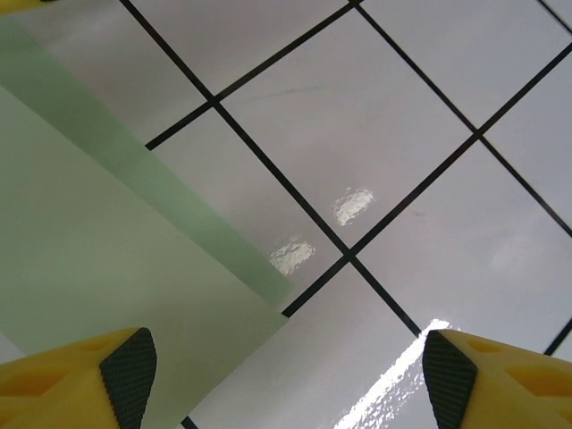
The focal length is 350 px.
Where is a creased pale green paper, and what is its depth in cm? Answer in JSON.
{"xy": [30, 73], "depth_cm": 16.5}
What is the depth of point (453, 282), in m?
0.17
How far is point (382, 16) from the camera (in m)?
0.20
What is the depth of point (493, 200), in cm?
18.4
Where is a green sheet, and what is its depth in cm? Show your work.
Pixel: (94, 264)
Opposite edges: (24, 351), (144, 202)
Size in pixels = sqrt((144 - 24)**2 + (351 - 202)**2) = 191 px
Actual size ~ 7.7 cm
Distance from the camera = focal length * actual size / size in pixels = 350 * 7.7 / 191 = 14.1 cm
